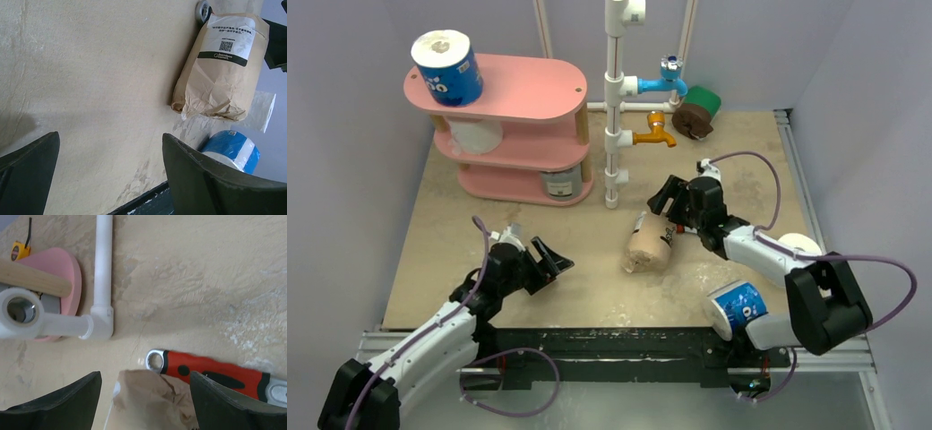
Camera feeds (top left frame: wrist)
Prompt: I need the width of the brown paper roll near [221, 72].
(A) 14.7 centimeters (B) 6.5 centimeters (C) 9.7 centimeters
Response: (C)

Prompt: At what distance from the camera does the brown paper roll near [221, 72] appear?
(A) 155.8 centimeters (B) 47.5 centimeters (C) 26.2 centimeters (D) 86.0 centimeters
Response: (C)

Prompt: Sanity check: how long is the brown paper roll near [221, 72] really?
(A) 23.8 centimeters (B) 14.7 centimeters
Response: (B)

